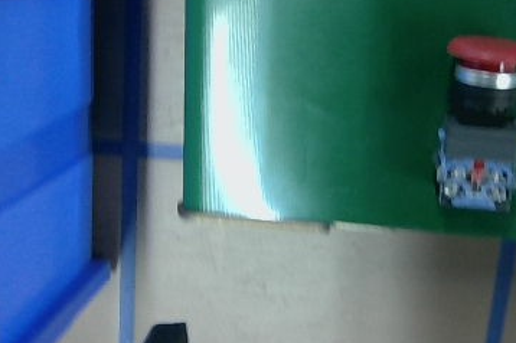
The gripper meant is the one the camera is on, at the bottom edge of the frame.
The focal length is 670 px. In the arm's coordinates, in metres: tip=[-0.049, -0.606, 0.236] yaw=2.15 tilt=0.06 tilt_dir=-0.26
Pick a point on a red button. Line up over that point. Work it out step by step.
Red button: at (489, 54)
Where the gripper would land: (390, 156)
Offset right in the image ≈ 0.045 m
Offset up in the image ≈ 0.053 m
Image right, in the arm's axes = (cos(yaw), sin(yaw)) = (cos(2.15), sin(2.15)) = (-0.547, 0.837)
Image up, in the arm's axes = (-sin(yaw), cos(yaw)) = (-0.837, -0.547)
Move = offset right × image right + offset up × image up = 0.045 × (-0.547, 0.837) + 0.053 × (-0.837, -0.547) = (-0.069, 0.009) m
Target = tip + move = (-0.049, -0.606) + (-0.069, 0.009) = (-0.118, -0.597) m
Distance to move = √((-0.069)² + 0.009²) = 0.070 m
Lined up before moving (within 0.02 m)? 0.070 ≥ 0.02, so no
